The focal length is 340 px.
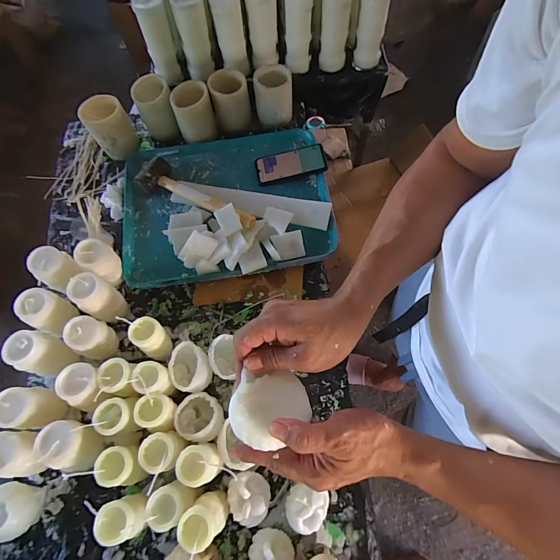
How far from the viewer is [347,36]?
789 mm

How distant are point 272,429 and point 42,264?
0.55 m

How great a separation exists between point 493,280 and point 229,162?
0.68 metres

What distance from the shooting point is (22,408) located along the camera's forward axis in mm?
525

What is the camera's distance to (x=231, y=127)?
32.79 inches

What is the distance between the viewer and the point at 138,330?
1.884ft

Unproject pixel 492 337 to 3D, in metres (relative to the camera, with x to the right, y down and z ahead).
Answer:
(0.168, 0.046, 0.268)

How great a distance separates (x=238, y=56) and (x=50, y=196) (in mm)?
561

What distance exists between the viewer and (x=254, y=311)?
686mm

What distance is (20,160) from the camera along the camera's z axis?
186.0 centimetres

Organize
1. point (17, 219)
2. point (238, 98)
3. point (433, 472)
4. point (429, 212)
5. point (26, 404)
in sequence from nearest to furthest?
1. point (433, 472)
2. point (429, 212)
3. point (26, 404)
4. point (238, 98)
5. point (17, 219)

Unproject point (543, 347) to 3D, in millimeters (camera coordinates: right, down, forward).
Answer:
(176, 46, 227)

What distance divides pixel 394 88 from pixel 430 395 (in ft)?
6.22

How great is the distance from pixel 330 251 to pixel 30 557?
724mm

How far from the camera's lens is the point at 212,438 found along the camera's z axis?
562 mm

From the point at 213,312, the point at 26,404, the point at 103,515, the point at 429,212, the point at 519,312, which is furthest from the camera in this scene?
the point at 213,312

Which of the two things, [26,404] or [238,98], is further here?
[238,98]

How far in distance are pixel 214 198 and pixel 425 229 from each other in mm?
469

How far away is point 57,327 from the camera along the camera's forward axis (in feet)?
2.03

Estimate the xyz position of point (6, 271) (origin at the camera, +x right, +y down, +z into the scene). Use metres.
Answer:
(-1.378, -0.044, 1.715)

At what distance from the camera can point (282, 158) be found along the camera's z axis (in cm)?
77.3

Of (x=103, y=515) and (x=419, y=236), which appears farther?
(x=103, y=515)
